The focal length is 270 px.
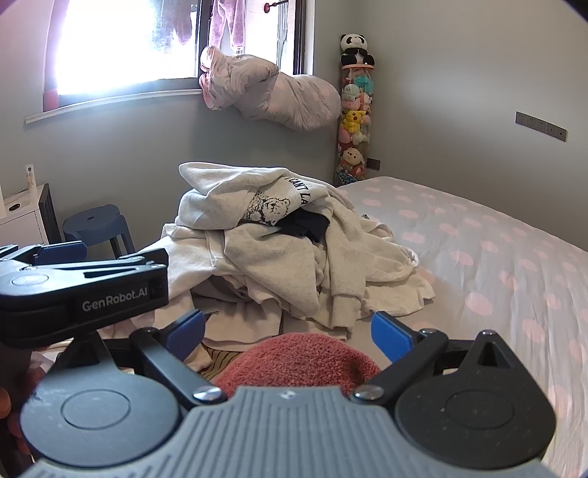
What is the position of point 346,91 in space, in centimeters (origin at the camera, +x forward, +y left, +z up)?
(194.5, -47.2, 125.5)

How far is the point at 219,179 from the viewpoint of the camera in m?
0.413

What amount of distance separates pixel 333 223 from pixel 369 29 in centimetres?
229.3

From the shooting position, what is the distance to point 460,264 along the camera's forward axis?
60.6 centimetres

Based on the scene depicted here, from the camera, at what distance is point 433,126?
171.9cm

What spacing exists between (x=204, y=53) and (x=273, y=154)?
832 mm

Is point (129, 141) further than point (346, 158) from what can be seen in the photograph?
No

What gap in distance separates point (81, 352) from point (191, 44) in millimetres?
1784

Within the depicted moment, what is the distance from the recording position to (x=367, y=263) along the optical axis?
509 mm

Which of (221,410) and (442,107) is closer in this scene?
(221,410)

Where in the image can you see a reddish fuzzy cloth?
[298, 359]

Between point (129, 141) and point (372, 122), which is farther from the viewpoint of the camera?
point (372, 122)

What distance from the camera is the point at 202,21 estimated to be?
1.149 m

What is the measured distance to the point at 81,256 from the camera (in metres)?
0.183

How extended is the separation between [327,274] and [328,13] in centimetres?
230.6

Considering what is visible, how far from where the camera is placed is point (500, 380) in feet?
0.161

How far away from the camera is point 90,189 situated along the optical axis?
3.382 ft

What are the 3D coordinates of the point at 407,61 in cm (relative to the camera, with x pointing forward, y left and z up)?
(165.6, -94.2, 146.3)

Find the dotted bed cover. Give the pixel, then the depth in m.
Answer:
[496,257], 0.636 m
